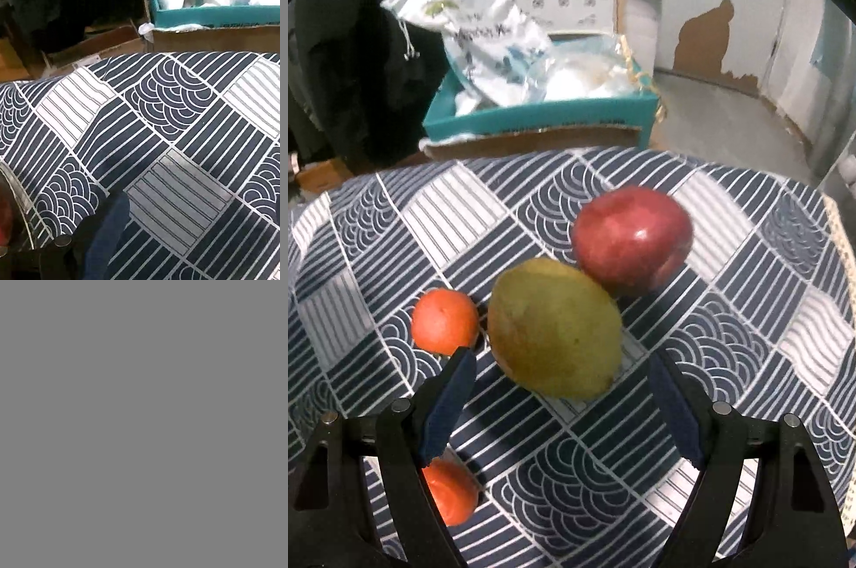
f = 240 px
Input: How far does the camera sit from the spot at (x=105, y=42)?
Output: 64.4 centimeters
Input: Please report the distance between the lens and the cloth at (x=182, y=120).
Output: 23.1 centimeters
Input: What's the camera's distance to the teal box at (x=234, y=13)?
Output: 34.2 centimeters
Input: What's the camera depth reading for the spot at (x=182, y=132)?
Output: 22.7 centimeters
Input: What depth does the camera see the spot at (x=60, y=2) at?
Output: 44.7 centimeters
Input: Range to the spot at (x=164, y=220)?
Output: 19.2 centimeters
